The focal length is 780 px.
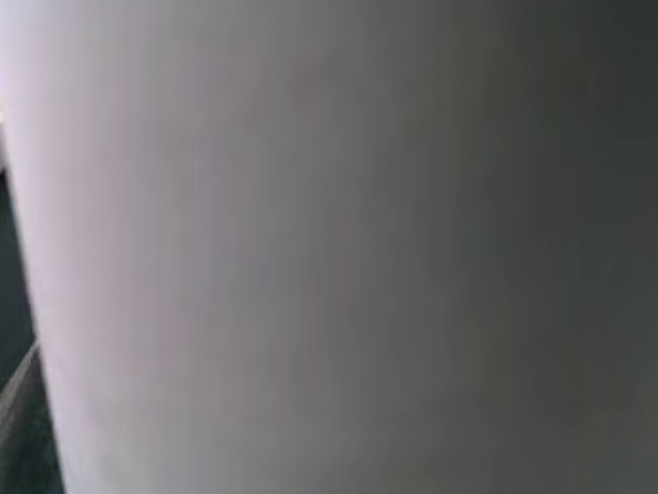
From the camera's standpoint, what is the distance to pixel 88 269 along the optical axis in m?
0.058

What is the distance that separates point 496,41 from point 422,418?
25mm

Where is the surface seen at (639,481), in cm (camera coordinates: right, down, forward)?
(2.1, 1.6, 5.7)

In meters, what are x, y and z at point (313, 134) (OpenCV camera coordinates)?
(-0.001, -0.007, 0.048)

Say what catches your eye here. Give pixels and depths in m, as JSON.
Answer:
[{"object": "tube", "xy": [382, 208], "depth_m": 0.048}]

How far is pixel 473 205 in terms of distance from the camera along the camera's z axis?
1.87 inches

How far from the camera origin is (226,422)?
5.5 cm

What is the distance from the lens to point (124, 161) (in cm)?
5.3

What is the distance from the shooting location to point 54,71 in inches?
2.27

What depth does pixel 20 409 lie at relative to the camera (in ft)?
0.215

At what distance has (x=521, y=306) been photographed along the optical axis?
0.050 m

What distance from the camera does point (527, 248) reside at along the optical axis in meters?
0.049

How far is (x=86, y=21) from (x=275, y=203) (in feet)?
0.065
